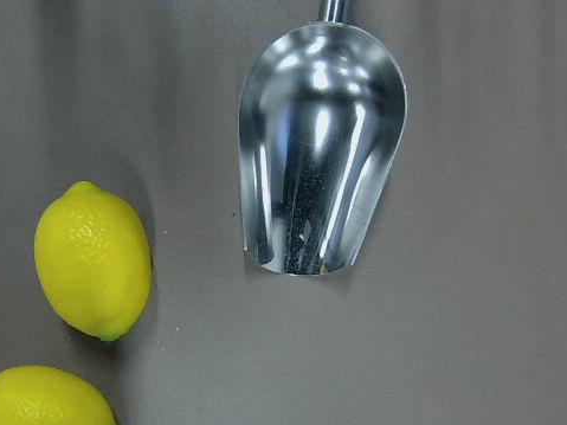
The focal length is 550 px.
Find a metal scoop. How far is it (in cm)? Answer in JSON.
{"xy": [322, 147], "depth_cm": 32.7}
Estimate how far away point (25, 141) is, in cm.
35.5
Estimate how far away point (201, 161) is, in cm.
35.9
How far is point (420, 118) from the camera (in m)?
0.359
